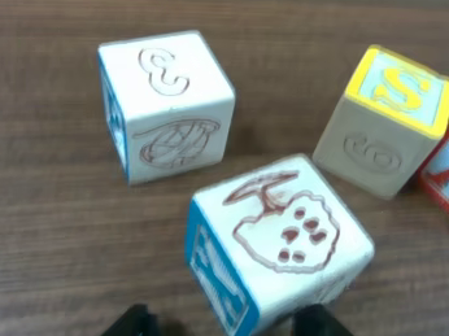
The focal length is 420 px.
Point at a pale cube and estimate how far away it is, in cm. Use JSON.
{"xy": [166, 84], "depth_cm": 11.2}
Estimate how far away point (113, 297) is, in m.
0.110
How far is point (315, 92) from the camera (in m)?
0.170
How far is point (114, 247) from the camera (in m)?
0.118
